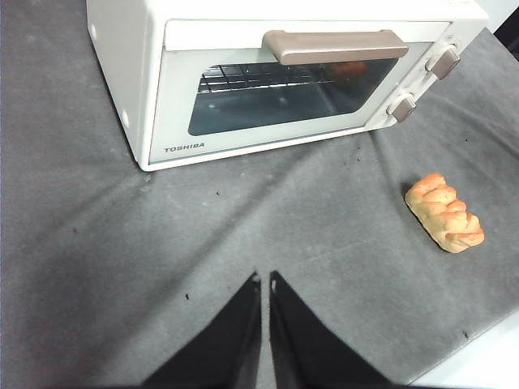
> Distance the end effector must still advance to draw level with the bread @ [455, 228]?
Something like 293 millimeters.
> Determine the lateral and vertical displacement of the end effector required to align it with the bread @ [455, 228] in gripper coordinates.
The gripper should go 231 millimeters to the right and 125 millimeters down.
